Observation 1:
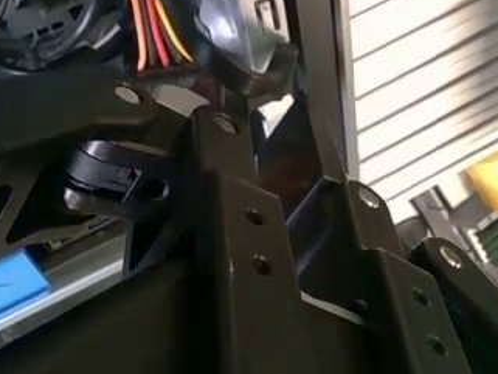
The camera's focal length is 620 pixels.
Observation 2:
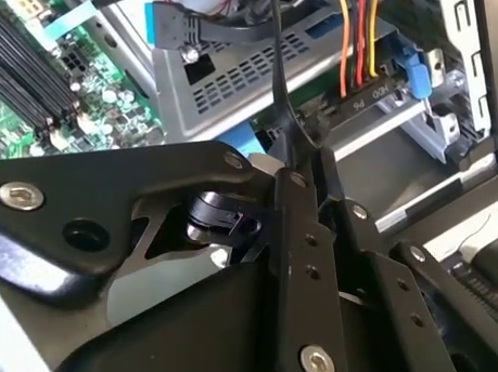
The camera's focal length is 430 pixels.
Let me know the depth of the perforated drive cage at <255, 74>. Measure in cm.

Depth: 19 cm.

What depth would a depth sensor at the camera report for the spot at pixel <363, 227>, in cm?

12 cm, roughly.

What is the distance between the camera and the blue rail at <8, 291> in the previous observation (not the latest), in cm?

Somewhere near 20 cm.

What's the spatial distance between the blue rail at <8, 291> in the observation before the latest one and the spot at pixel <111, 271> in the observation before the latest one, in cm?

4 cm or so.

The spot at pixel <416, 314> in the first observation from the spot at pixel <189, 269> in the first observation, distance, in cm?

roughly 3 cm

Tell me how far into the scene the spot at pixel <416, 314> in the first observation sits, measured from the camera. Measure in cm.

Approximately 9 cm.

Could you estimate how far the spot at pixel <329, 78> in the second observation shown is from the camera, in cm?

Looks like 17 cm.

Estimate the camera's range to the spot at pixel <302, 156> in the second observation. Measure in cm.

15 cm, roughly.

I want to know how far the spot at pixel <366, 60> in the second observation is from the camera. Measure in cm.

Estimated at 16 cm.

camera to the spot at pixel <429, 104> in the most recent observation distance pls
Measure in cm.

Estimated at 18 cm.

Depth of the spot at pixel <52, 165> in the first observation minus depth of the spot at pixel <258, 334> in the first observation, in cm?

Estimated 3 cm.

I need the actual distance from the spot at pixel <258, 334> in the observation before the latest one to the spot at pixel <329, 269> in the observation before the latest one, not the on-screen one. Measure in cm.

Straight line: 4 cm.

